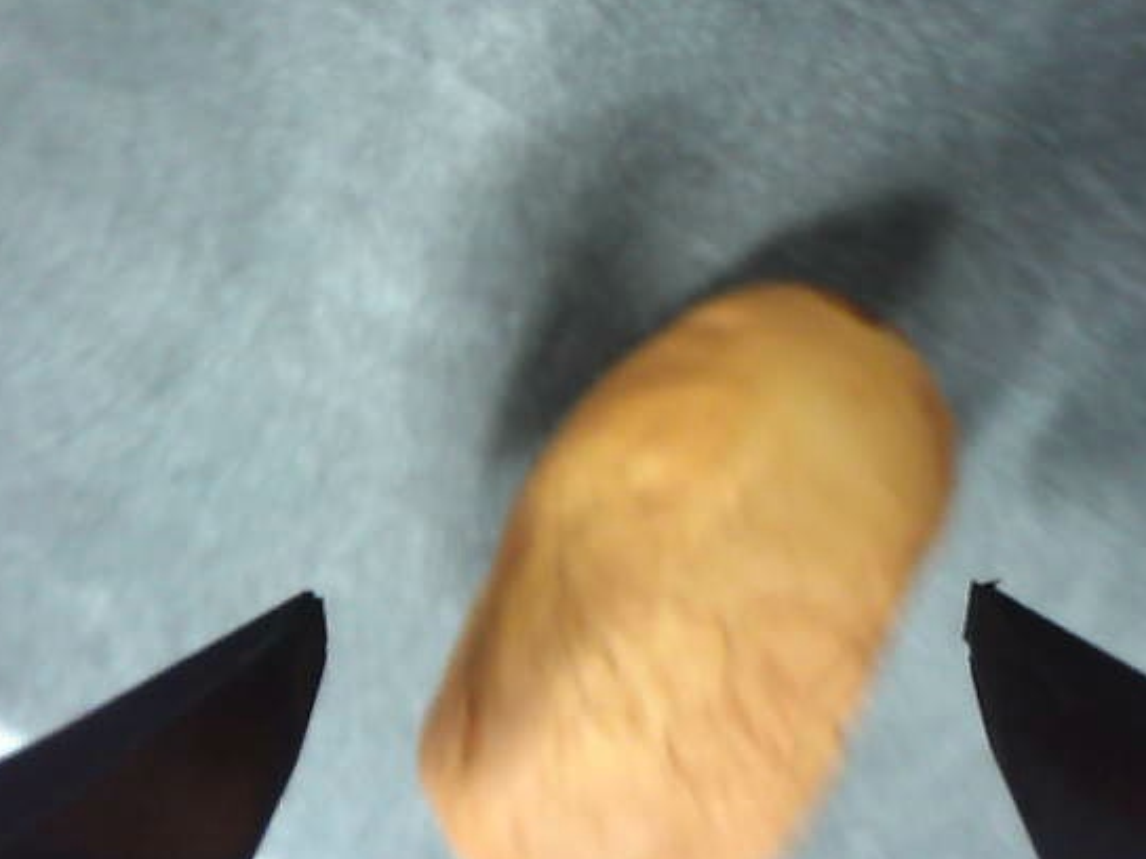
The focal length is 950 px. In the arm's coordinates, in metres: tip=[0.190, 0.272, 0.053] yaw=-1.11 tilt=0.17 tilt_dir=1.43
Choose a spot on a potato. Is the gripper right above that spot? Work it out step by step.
Potato: pixel (725, 521)
Spot straight below the gripper: (650, 620)
Offset right in the picture ≈ 0.009 m
Offset up in the picture ≈ 0.021 m
Picture right, in the arm's axes = (cos(yaw), sin(yaw)) = (cos(-1.11), sin(-1.11)) = (0.445, -0.896)
Picture up, in the arm's axes = (-sin(yaw), cos(yaw)) = (0.896, 0.445)
Move = offset right · picture right + offset up · picture up = 0.009 · (0.445, -0.896) + 0.021 · (0.896, 0.445) = (0.023, 0.001) m
Goal = tip + move = (0.190, 0.272) + (0.023, 0.001) = (0.213, 0.273) m
Distance to move = √(0.023² + 0.001²) = 0.023 m
Lined up (within 0.02 m)? 0.023 ≥ 0.02, so no
